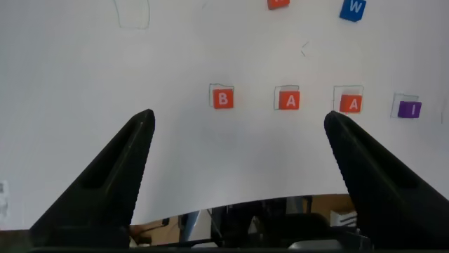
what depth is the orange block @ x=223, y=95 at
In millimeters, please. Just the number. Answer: 355
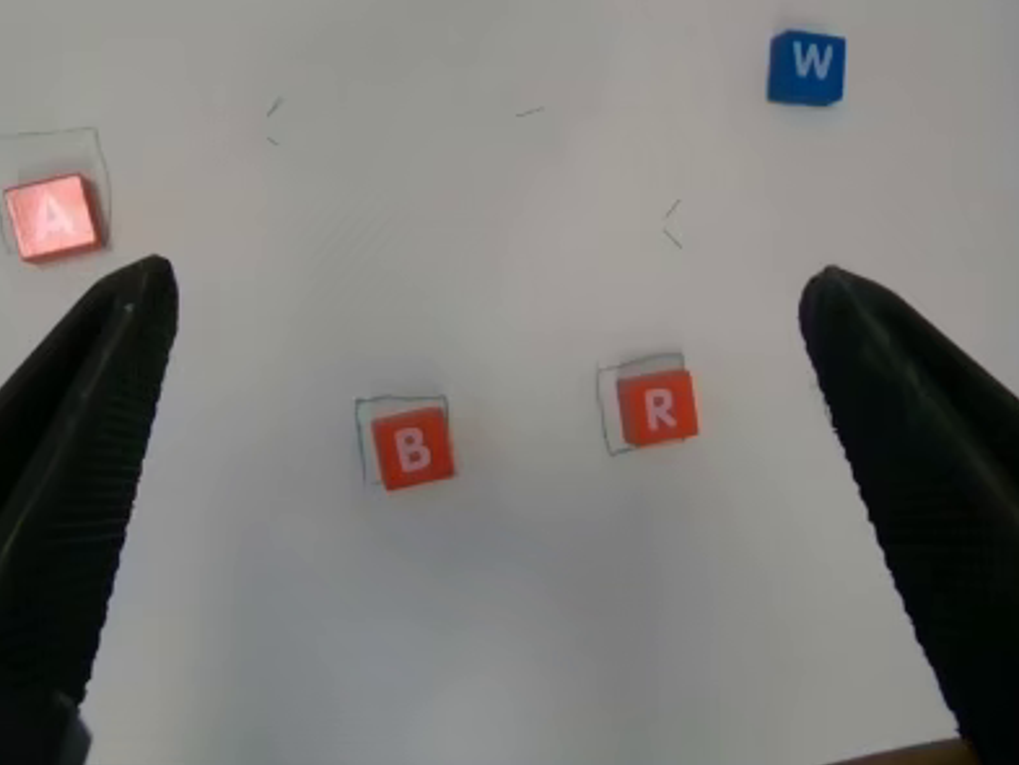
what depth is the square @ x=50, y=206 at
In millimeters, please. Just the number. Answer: 330
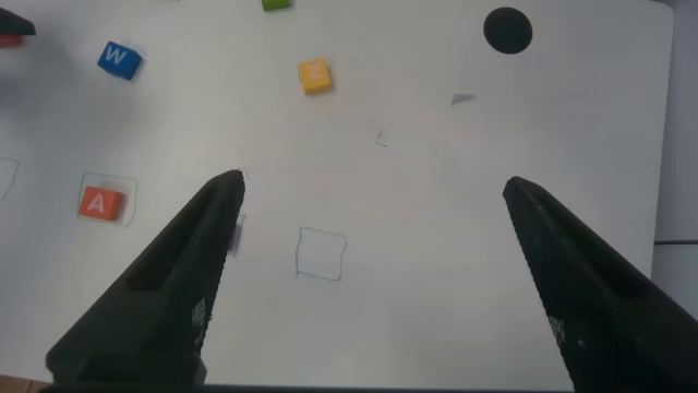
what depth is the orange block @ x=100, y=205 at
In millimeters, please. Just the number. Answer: 347
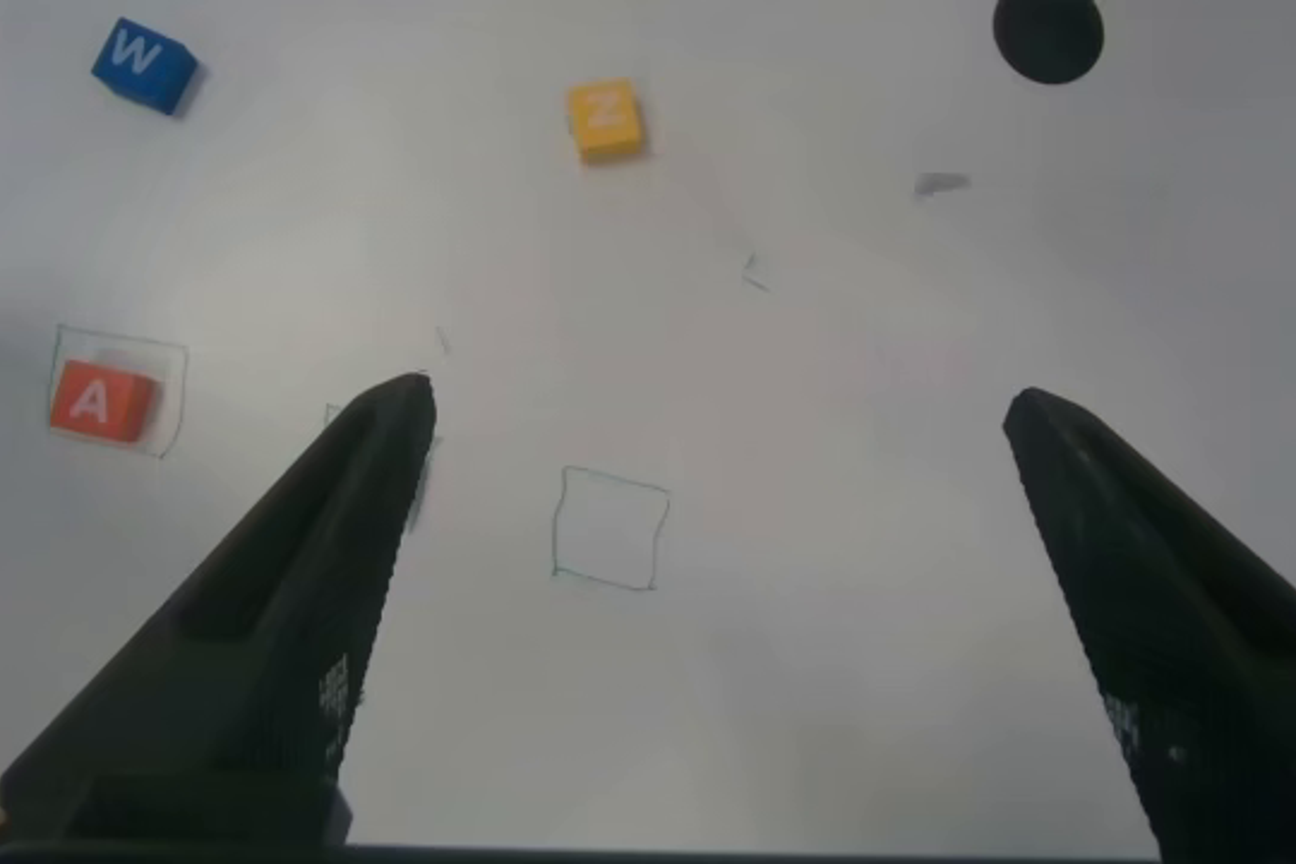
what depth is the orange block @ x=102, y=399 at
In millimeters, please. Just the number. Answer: 328
